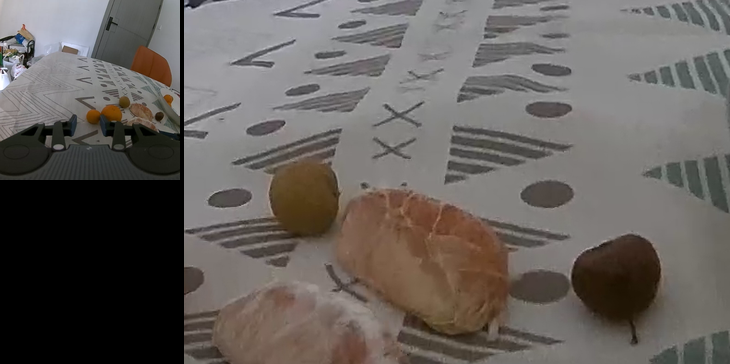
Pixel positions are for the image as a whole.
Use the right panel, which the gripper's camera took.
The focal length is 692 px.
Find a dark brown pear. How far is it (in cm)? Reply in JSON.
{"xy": [615, 274], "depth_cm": 18.0}
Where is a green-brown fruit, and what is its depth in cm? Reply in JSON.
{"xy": [305, 198], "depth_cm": 24.1}
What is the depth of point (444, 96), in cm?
29.7
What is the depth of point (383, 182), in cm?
26.6
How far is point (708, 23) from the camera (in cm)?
32.2
